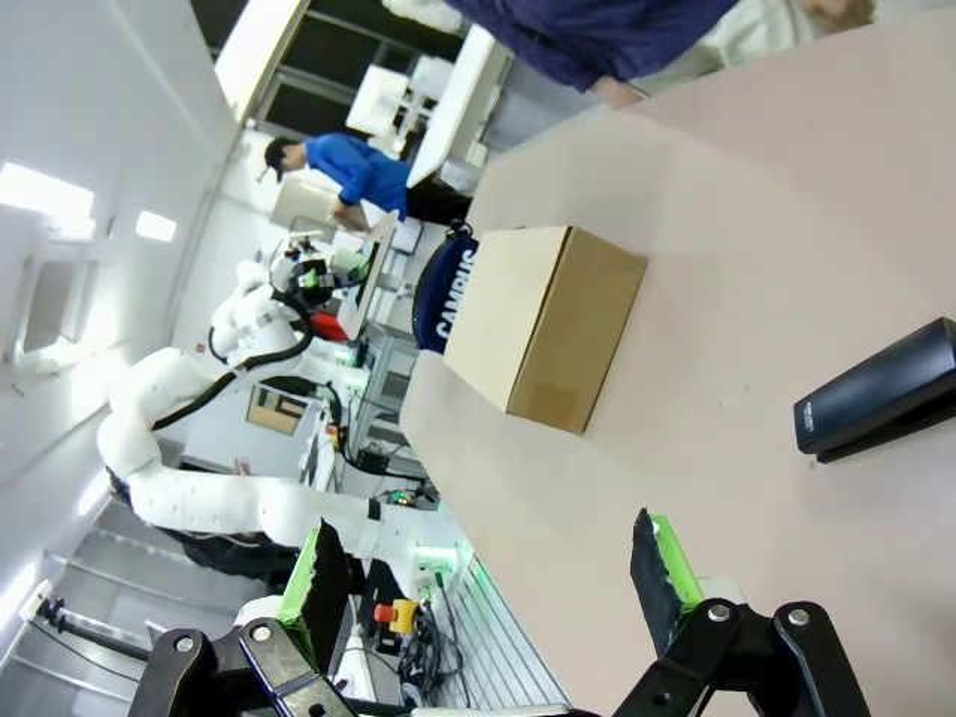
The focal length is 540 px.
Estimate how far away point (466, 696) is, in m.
0.830
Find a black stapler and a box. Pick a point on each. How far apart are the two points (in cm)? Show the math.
Black stapler: pixel (894, 395), depth ≈ 20.2 cm
Box: pixel (553, 290), depth ≈ 48.5 cm
Difference across the image ≈ 15.3 cm
Depth difference = 48.5 - 20.2 = 28.3 cm
Straight-line distance = √(difference across the image² + depth difference²) = √(15.3² + 28.3²) = 32.2 cm
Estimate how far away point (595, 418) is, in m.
0.514
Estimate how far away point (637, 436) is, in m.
0.449
